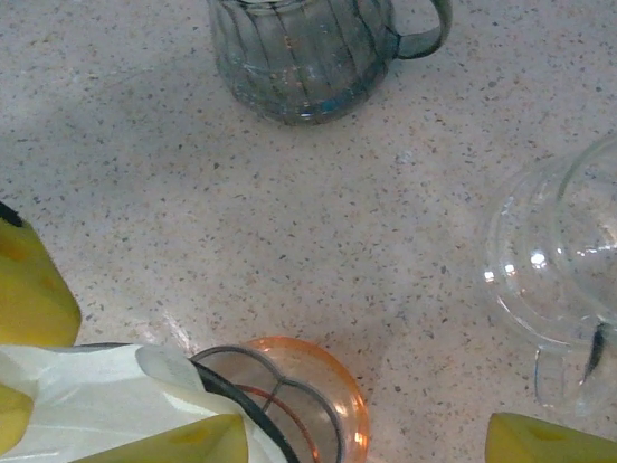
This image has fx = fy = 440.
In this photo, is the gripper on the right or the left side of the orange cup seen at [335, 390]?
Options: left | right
right
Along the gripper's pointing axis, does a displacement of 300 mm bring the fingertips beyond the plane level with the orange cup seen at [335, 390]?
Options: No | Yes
Yes
